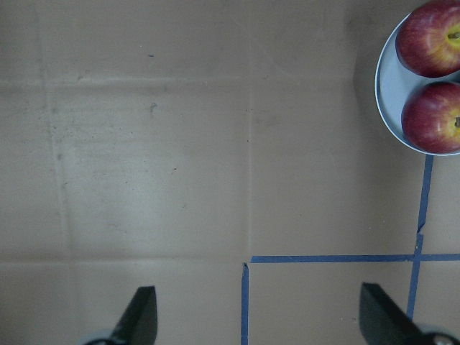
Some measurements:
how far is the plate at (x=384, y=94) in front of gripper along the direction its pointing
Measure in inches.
Approximately 10.3 inches.
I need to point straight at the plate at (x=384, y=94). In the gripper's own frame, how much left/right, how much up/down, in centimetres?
Go 17.3 centimetres to the right and 12.4 centimetres up.
